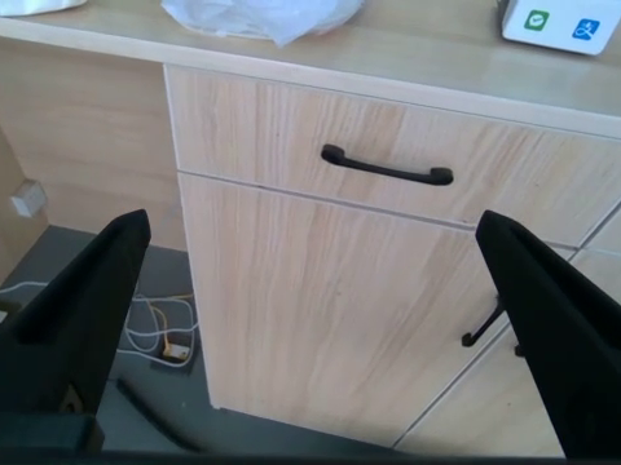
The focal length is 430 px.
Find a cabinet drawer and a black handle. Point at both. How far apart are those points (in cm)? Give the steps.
Cabinet drawer: pixel (551, 176), depth: about 37.6 cm
Black handle: pixel (439, 176), depth: about 38.7 cm
Offset in the image plane: about 9.6 cm
Depth offset = 38.7 - 37.6 = 1.1 cm
Distance = sqrt(offset in the image plane^2 + depth offset^2) = sqrt(9.6^2 + 1.1^2) = 9.7 cm
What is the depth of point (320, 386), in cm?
79.0
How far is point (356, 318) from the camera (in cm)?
60.1
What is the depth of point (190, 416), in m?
1.033
